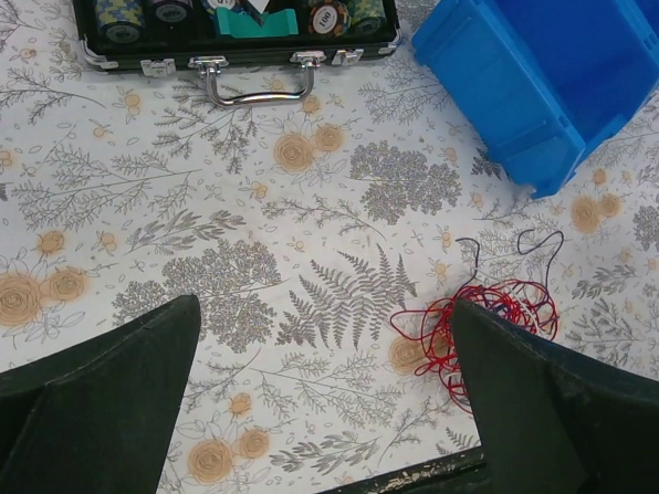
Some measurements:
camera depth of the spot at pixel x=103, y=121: 0.40 m
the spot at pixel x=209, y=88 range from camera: 0.40 m
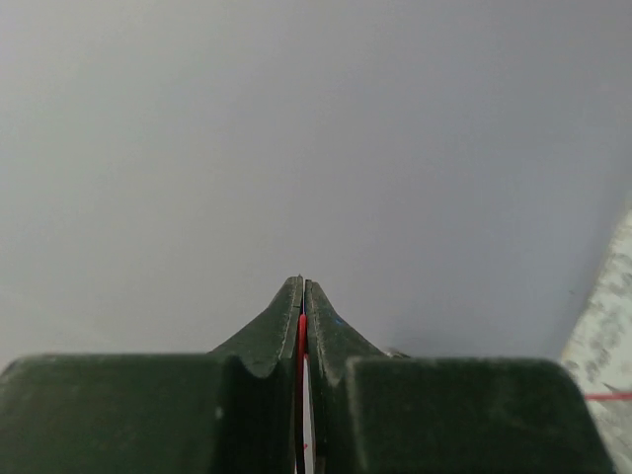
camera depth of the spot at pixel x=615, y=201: 0.57 m
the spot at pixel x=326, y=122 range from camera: 0.52 m
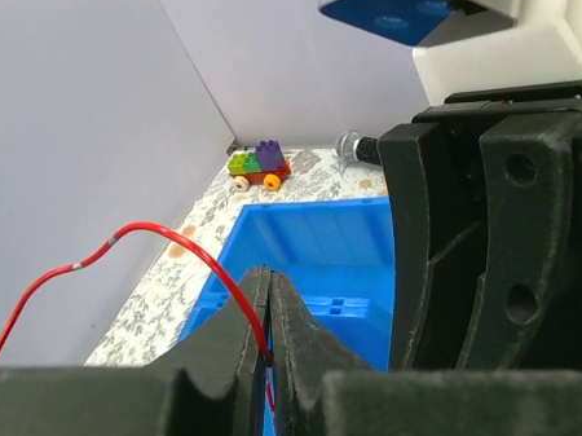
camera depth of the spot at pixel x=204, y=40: 0.88 m
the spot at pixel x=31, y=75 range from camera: 0.67 m
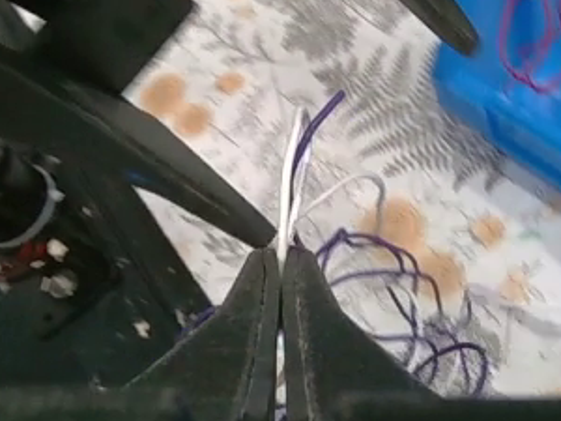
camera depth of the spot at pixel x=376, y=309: 0.43 m
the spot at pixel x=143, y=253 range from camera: 0.50 m
